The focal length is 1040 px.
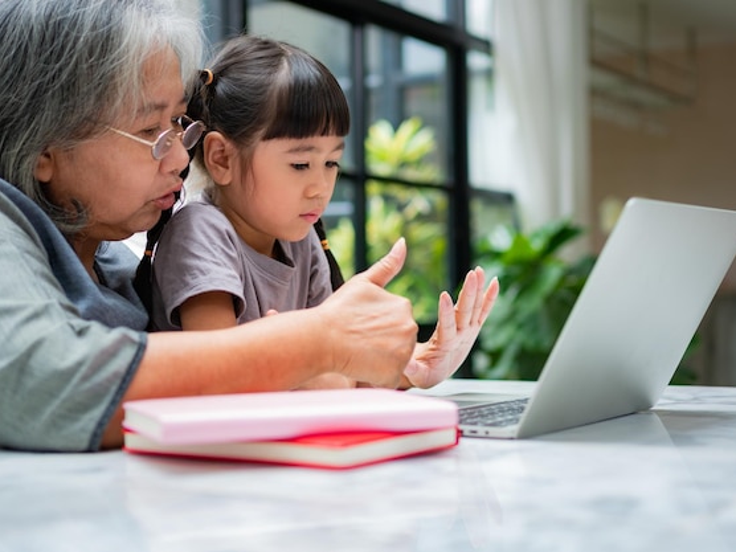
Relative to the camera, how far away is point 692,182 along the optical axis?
879 centimetres

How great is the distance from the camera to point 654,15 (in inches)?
306

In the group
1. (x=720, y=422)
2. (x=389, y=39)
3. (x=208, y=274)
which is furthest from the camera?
(x=389, y=39)

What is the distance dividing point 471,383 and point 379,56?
367 cm

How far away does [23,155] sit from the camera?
1.16m

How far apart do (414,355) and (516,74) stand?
4749mm

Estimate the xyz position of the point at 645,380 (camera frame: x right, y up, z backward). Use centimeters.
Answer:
(30, -11, -112)

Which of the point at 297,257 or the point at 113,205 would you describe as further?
the point at 297,257

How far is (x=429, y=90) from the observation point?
5.61 metres

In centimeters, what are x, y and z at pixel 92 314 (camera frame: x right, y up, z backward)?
(-29, -4, -109)

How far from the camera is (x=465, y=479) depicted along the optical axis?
2.46ft

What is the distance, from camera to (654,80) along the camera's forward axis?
8766 millimetres

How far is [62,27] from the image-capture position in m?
1.14

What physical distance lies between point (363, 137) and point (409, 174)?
66 cm

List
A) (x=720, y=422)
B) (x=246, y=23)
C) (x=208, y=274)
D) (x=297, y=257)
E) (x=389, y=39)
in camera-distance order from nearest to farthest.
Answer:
1. (x=720, y=422)
2. (x=208, y=274)
3. (x=297, y=257)
4. (x=246, y=23)
5. (x=389, y=39)

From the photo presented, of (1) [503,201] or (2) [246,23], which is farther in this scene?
(1) [503,201]

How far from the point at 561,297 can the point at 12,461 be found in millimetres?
4049

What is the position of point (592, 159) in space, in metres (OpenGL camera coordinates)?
(1.99, 1.03, -9.18)

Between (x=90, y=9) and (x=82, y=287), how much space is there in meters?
0.32

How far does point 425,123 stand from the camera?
559 cm

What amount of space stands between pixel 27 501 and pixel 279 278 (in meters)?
0.83

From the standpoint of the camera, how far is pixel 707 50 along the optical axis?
343 inches

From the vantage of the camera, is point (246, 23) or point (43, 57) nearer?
point (43, 57)
